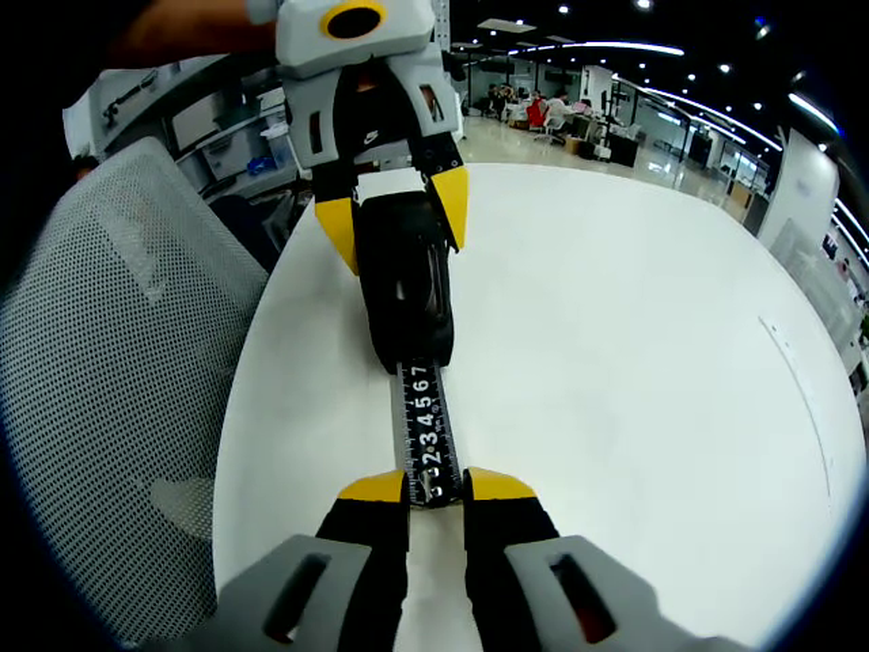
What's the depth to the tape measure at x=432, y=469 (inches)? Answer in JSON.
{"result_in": 4.4}
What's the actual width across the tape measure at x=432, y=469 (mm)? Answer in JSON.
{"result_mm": 20}
